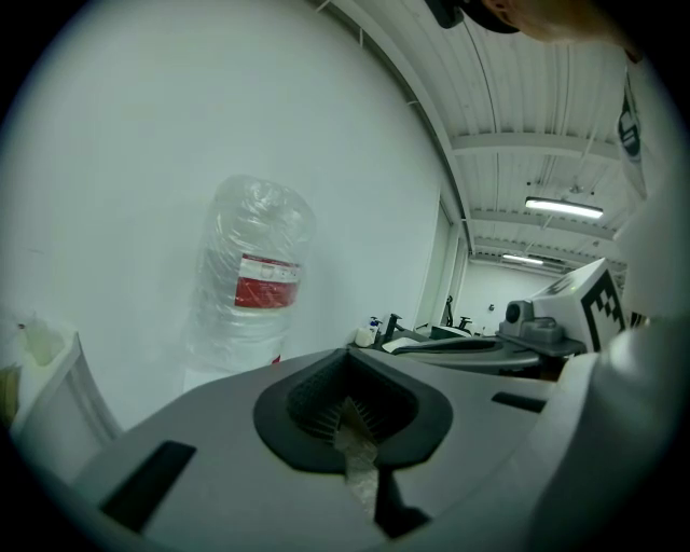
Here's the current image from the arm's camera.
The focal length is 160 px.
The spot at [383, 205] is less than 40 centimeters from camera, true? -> no
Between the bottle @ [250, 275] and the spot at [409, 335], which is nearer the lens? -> The bottle @ [250, 275] is closer.
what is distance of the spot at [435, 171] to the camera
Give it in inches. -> The spot at [435, 171] sits about 58.6 inches away.
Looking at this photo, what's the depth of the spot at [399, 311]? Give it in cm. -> The camera is 130.5 centimeters from the spot at [399, 311].
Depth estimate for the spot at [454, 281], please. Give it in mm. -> 3431 millimeters from the camera.
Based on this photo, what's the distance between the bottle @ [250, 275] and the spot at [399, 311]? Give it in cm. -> Roughly 124.3 centimeters.
